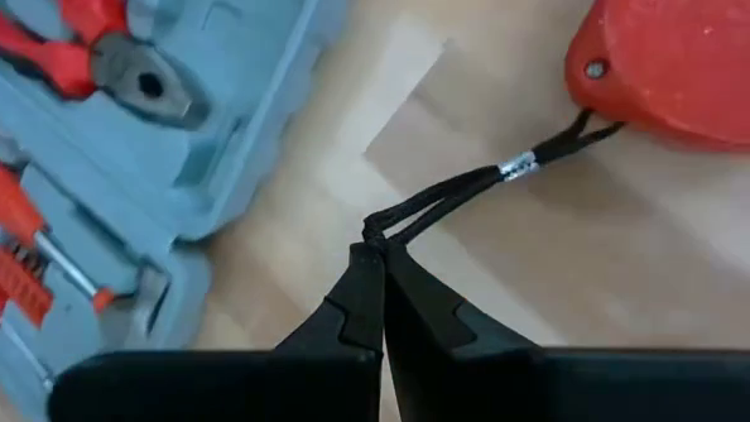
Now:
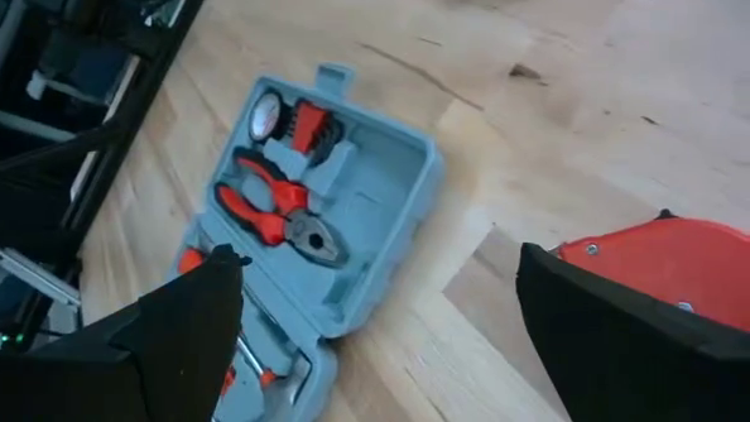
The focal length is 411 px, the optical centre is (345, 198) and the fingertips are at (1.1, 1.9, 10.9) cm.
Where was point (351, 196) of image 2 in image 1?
[206, 7]
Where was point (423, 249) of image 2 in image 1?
[329, 91]
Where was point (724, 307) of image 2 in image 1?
out of view
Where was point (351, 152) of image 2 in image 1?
out of view
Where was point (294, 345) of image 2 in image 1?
[138, 251]
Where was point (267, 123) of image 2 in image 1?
out of view
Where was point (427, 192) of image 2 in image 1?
out of view
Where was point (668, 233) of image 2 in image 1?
out of view
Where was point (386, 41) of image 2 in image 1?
out of view
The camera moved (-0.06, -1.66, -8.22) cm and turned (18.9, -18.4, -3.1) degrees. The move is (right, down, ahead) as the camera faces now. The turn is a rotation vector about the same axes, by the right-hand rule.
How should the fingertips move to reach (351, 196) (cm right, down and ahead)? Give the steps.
Match in image 1: (206, 7)
Lens distortion: small
Without the rotation = (206, 7) rotated by (-18.9, 18.4, 3.1) degrees = (355, 158)
Shift in y = 158 - 196 = -38 px
Pixels from centre = 158 - 198 = -40 px
Depth = (focal length × move down - pixels from centre × move ahead) / shift = (411 × (-1.66) - (-40) × (-8.22)) / (-38) = (-682.26 - 328.8) / (-38) = -1011.06 / (-38) = 26.6 cm
Right of the camera = (x - centre x) × depth / focal length = (351 - 345) × 26.6 / 411 = 0.4 cm
Down from the camera = (y - centre y) × depth / focal length = (196 - 198) × 26.6 / 411 = -0.1 cm
Offset = (right, down, depth) - fingertips = (0.4, -0.1, 26.6) - (1.1, 1.9, 10.9) = (-0.7, -2.0, 15.7) cm
Between the fingers? no
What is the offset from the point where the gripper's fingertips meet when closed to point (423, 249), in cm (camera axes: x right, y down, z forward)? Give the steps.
Match in image 1: (329, 91)
Lens distortion: small
Without the rotation = (329, 91) rotated by (-18.9, 18.4, 3.1) degrees = (466, 232)
Shift in x = 466 - 423 = 43 px
Pixels from centre = 466 - 345 = 121 px
Depth = (focal length × move right - pixels from centre × move ahead) / shift = (411 × (-0.06) - 121 × (-8.22)) / 43 = (-24.66 - (-994.62)) / 43 = 969.96 / 43 = 22.6 cm
Right of the camera = (x - centre x) × depth / focal length = (423 - 345) × 22.6 / 411 = 4.3 cm
Down from the camera = (y - centre y) × depth / focal length = (249 - 198) × 22.6 / 411 = 2.8 cm
Offset = (right, down, depth) - fingertips = (4.3, 2.8, 22.6) - (1.1, 1.9, 10.9) = (3.2, 0.9, 11.7) cm
Between the fingers? no
